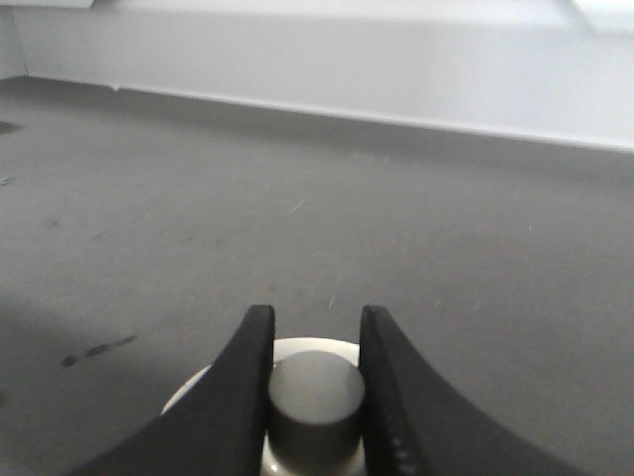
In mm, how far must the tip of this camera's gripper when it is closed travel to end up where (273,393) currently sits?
16

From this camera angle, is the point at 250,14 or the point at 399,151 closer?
the point at 399,151

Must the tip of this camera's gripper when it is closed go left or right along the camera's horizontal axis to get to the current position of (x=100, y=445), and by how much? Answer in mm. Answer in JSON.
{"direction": "left", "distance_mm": 96}

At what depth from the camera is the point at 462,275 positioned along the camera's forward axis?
0.34 metres

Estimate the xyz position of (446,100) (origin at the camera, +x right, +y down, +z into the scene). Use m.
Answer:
(0.166, -0.159, 0.631)

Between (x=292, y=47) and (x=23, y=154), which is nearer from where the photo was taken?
(x=23, y=154)

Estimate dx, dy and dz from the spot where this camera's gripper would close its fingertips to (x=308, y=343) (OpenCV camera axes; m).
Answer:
(-0.003, 0.005, 0.022)

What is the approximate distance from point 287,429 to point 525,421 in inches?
7.13

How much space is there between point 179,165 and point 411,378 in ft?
1.57

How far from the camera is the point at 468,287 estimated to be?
0.33 metres

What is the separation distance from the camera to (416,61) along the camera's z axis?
0.62m

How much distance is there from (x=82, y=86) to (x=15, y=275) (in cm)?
63.6

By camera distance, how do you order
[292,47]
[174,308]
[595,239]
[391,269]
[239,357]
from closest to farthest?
[239,357]
[174,308]
[391,269]
[595,239]
[292,47]

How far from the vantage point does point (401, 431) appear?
77 mm

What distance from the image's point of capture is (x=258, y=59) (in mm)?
723

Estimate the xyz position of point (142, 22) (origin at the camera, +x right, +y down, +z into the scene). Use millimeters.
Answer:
(-279, -322, 783)

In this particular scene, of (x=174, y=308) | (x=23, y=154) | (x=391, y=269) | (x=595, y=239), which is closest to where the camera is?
(x=174, y=308)

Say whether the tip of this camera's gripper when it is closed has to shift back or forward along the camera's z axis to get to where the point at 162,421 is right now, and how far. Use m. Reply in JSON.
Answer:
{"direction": "back", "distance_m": 0.048}

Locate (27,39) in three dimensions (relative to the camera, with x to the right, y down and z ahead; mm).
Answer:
(-541, -346, 916)

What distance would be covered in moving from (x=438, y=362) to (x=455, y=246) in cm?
12.9

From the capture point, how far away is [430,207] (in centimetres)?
43.4

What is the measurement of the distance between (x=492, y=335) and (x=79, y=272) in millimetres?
274

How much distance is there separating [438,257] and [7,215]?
1.177 feet

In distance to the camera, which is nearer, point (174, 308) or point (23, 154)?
point (174, 308)

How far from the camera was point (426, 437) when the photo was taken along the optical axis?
68mm

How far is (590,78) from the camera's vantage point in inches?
21.58

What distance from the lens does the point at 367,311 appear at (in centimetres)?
11.6
